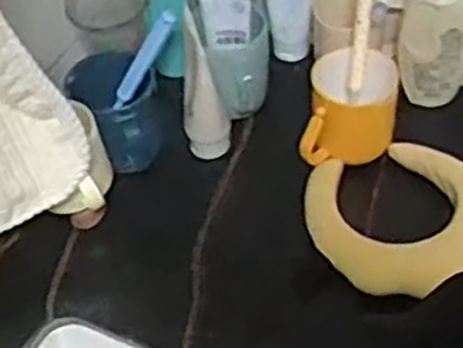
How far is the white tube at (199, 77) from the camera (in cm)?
84.0
